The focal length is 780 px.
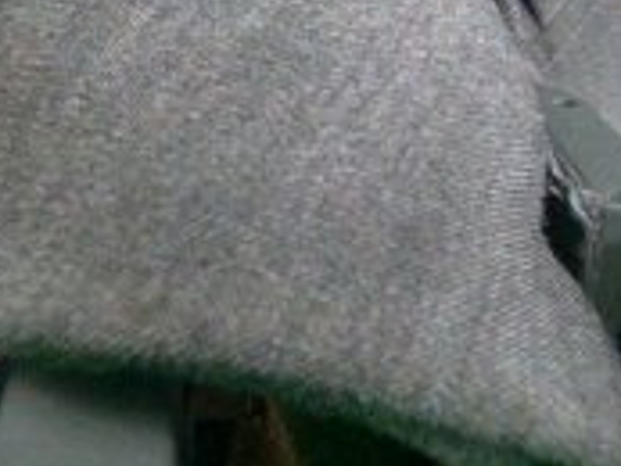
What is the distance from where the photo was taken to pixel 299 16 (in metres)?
0.076

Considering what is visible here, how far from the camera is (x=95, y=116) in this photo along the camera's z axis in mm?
73

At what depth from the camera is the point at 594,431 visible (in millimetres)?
65

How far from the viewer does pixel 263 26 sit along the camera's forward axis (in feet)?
0.246

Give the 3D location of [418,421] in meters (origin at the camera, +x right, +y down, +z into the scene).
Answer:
(0.009, 0.015, 0.065)

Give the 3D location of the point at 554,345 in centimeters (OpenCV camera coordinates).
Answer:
(2.1, 1.0, 6.8)

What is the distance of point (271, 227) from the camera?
6.9cm

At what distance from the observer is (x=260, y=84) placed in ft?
0.239

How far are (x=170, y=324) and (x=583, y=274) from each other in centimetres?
4.0

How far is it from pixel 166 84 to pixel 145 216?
0.042 feet

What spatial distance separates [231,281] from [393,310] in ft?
0.046

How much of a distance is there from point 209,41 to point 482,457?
4.5cm

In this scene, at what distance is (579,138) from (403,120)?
0.075 ft

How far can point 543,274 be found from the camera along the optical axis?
7.2 centimetres

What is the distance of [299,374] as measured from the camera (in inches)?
2.59

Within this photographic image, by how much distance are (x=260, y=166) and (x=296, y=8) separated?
17 millimetres

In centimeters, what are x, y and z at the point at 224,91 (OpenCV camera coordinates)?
(-0.8, -1.3, 7.3)

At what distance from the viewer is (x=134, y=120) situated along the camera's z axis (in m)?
0.072
